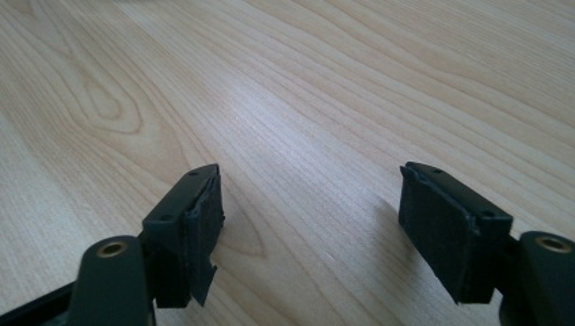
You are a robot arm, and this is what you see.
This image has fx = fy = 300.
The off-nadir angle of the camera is 30 degrees.
